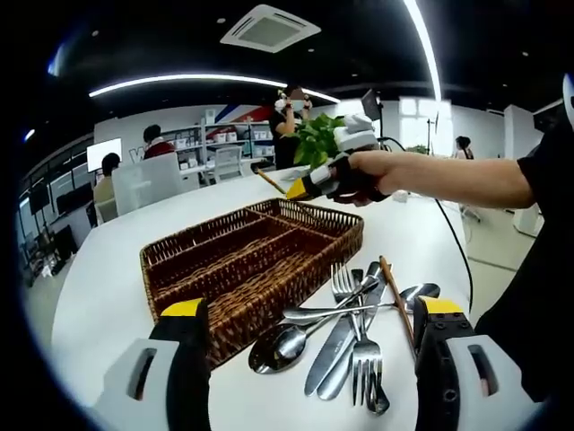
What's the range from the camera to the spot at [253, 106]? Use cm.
Roughly 469.7cm
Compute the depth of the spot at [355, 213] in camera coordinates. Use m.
Roughly 0.510m
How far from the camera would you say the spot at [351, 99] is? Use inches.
Roughly 176.1in
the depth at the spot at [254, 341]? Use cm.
Roughly 16.8cm
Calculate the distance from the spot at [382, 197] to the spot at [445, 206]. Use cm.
Roughly 46.8cm
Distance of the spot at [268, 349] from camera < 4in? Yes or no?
No
